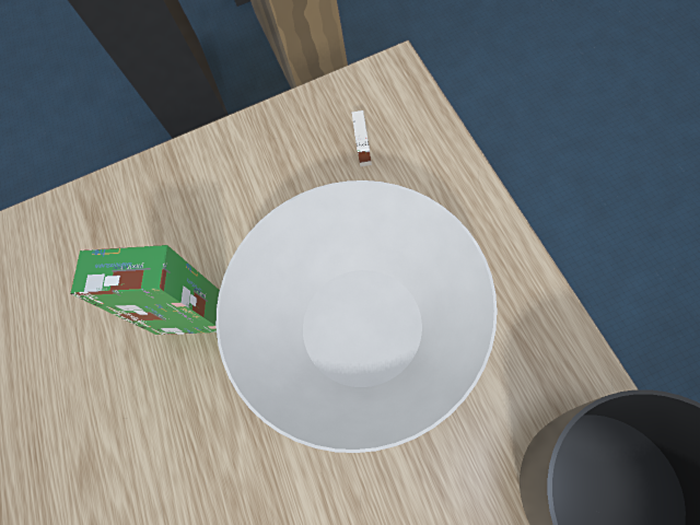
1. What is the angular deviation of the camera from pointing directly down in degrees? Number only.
23
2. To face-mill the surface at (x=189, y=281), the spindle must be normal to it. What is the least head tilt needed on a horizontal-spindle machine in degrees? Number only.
0
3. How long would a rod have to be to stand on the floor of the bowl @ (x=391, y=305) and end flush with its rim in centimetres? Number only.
7.6
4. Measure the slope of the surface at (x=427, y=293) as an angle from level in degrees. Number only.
54
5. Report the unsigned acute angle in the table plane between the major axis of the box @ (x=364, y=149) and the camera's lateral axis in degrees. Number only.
83
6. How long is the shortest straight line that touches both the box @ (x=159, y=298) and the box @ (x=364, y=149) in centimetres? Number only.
19.6
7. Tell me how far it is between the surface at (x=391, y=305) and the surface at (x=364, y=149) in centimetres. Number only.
16.4
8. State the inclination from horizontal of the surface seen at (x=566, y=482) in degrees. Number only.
0
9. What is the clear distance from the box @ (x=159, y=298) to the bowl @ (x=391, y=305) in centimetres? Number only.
2.2
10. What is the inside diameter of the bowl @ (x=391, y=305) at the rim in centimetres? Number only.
21.9
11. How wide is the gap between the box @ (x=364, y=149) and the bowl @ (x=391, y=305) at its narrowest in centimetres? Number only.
8.2
